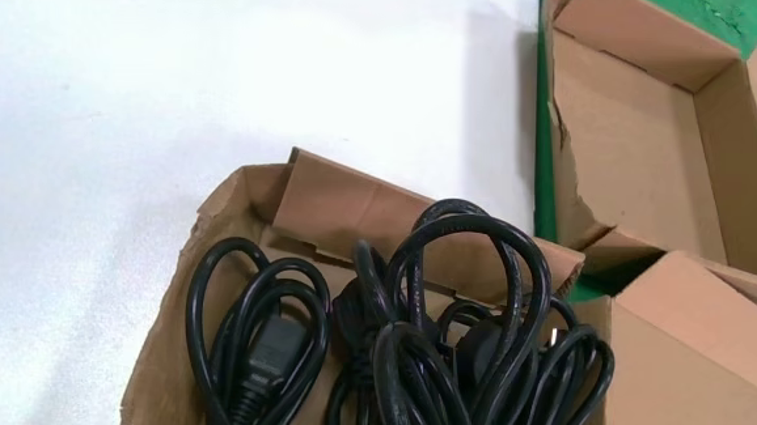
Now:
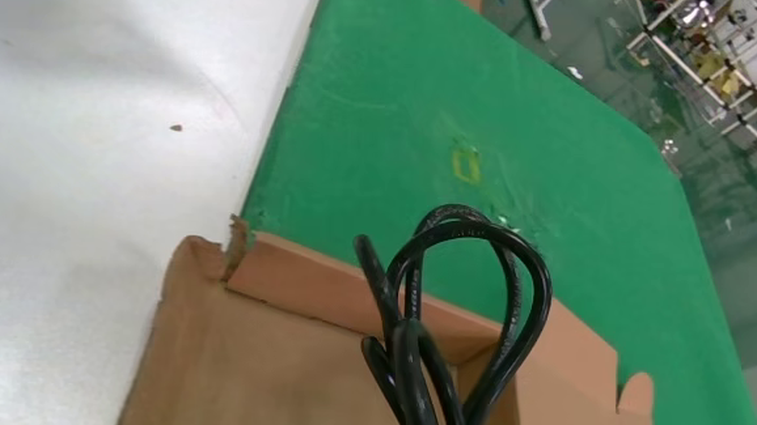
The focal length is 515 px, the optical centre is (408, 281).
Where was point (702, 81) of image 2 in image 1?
out of view
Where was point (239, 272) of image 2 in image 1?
[566, 10]
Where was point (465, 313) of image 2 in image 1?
[711, 36]
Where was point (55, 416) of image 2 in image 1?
[488, 85]
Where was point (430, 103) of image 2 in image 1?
out of view
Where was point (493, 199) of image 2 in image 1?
out of view
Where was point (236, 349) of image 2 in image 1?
[566, 62]
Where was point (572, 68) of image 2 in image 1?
out of view
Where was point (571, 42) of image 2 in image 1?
out of view
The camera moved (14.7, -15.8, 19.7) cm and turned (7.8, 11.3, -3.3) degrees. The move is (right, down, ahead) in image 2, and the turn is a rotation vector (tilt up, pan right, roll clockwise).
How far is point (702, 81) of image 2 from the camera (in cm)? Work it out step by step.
Match in image 1: out of view, so can't triangulate
Depth by eye ≈ 408.3 cm
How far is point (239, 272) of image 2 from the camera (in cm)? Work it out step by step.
Match in image 1: (566, 10)
Lens distortion: small
Corrected for the turn = (566, 10) rotated by (-7.8, -11.3, 3.3) degrees = (466, 108)
Shift in x = 466 - 239 = 227 px
Pixels from centre = 466 - 408 = 58 px
Depth = (focal length × move right - pixels from centre × move ahead) / shift = (515 × 14.7 - 58 × 19.7) / 227 = (7570.5 - 1142.6) / 227 = 6427.9 / 227 = 28.3 cm
